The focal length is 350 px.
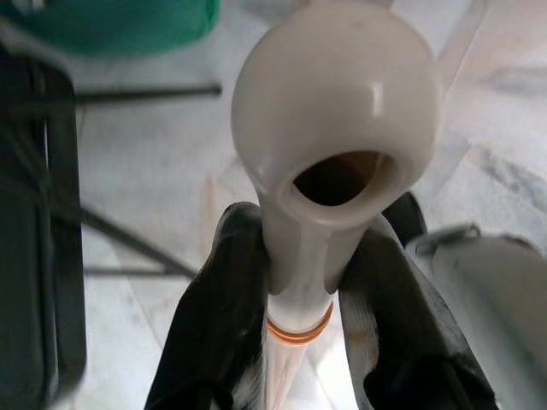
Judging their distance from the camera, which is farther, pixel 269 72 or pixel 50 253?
pixel 50 253

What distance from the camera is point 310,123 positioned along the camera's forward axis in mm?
66

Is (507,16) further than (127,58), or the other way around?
(127,58)

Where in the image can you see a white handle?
(338, 128)

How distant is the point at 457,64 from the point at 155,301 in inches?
32.32

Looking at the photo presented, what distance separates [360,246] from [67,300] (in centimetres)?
41.7

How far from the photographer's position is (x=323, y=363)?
72.5 cm

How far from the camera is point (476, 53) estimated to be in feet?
1.985

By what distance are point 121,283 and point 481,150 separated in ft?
2.790

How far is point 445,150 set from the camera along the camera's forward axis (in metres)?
0.626

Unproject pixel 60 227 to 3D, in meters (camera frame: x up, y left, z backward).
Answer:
(-0.026, 0.231, -0.372)

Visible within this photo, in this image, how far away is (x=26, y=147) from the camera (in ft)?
1.133

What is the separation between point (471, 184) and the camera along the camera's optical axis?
620 millimetres

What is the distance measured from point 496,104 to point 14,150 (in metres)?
0.697

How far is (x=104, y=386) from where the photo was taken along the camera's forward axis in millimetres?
967

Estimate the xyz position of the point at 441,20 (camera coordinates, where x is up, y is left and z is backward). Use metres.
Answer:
(0.324, -0.290, -0.614)

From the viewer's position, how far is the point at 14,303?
36.4 centimetres

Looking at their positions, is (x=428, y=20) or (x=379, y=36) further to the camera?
(x=428, y=20)
